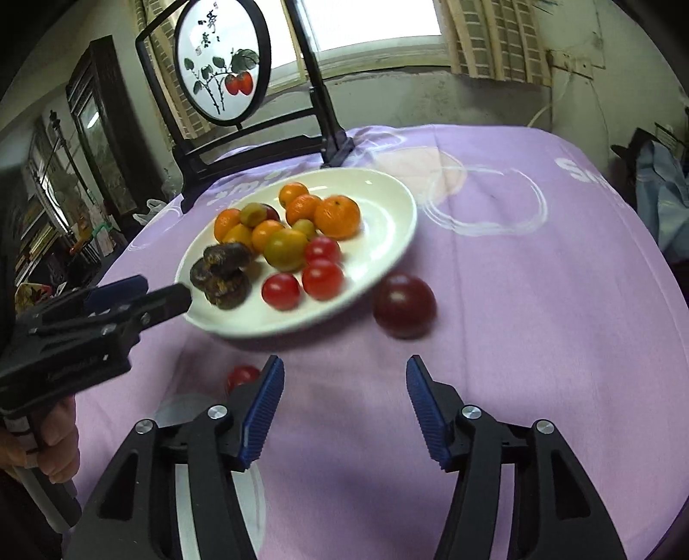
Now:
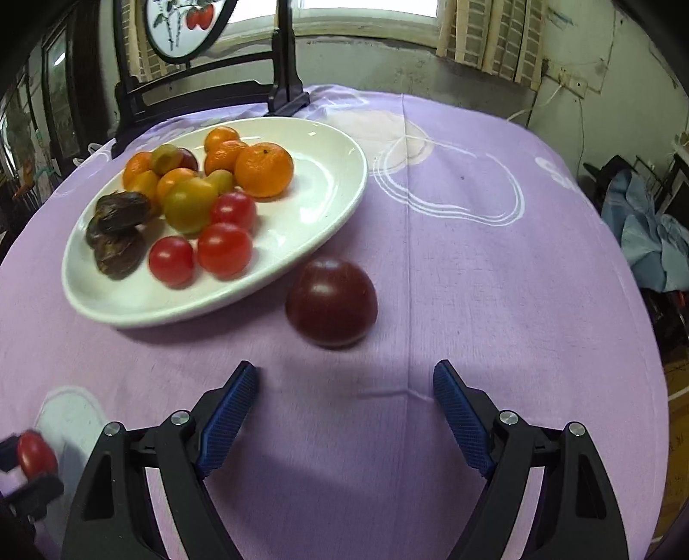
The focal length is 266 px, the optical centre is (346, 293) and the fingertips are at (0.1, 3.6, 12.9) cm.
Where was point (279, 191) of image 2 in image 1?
[352, 232]
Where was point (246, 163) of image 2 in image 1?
[323, 213]
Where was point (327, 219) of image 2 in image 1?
[393, 249]
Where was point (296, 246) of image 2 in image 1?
[374, 271]
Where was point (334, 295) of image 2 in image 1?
[407, 301]
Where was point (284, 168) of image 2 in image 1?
[354, 215]
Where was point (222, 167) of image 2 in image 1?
[303, 217]
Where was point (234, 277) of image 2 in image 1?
[332, 297]
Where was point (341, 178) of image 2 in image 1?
[397, 215]
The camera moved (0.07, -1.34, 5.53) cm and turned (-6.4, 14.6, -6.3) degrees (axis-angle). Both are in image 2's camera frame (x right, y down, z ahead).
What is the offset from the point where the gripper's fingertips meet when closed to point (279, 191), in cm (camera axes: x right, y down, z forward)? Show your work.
Match in image 1: (352, 232)
Lens distortion: too large to triangulate
Depth ≈ 18.0 cm
Right of the camera ≈ -4.9 cm
Down from the camera ≈ -7.4 cm
Offset = (right, down, depth) - fingertips = (-4.9, -7.4, 18.0) - (0.1, 3.6, 12.9) = (-5.0, -11.0, 5.1) cm
Between the fingers? no
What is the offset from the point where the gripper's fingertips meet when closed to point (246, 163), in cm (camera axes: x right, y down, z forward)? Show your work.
Match in image 1: (323, 213)
Lens distortion: too large to triangulate
Depth ≈ 16.4 cm
Right of the camera ≈ -7.1 cm
Down from the camera ≈ -9.3 cm
Offset = (right, down, depth) - fingertips = (-7.1, -9.3, 16.4) - (0.1, 3.6, 12.9) = (-7.2, -12.9, 3.5) cm
Between the fingers? no
